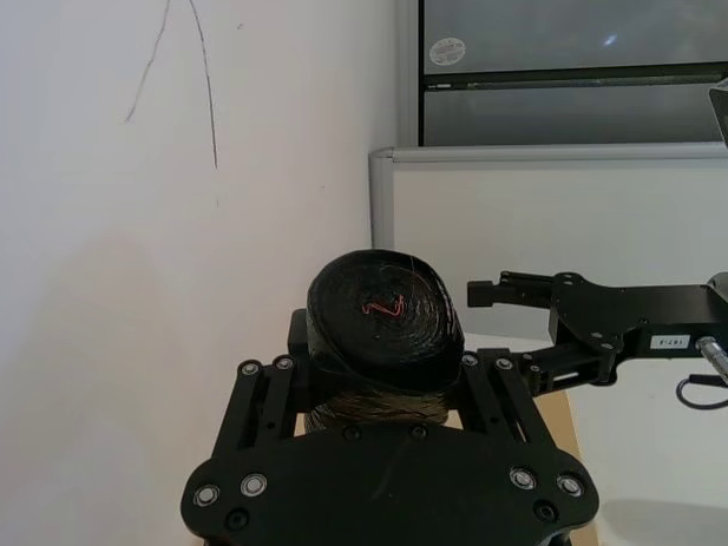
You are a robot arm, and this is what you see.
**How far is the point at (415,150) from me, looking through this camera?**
68.3 cm.

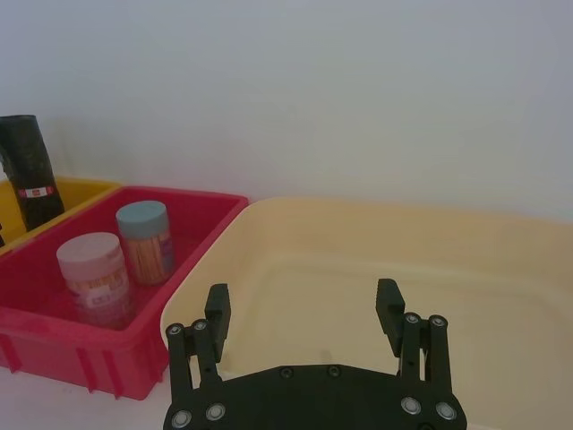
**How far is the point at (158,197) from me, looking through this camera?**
43.4 cm.

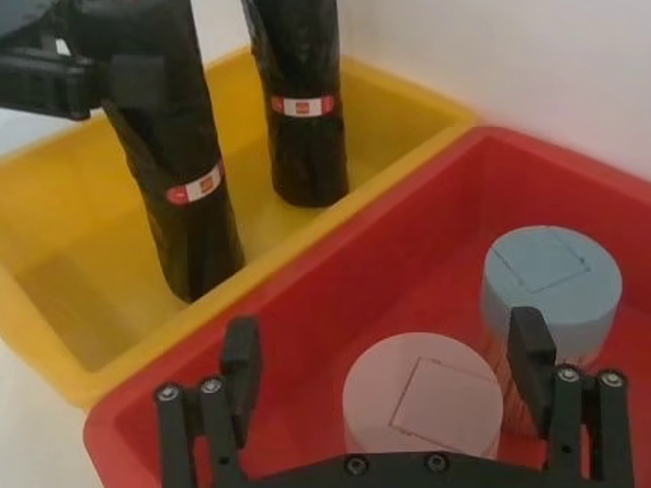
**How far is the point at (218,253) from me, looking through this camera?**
30.7 cm.

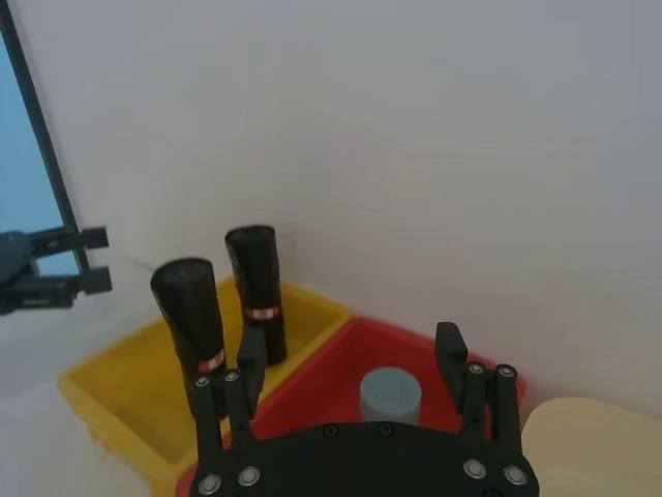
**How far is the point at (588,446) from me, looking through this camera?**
31.4 cm.

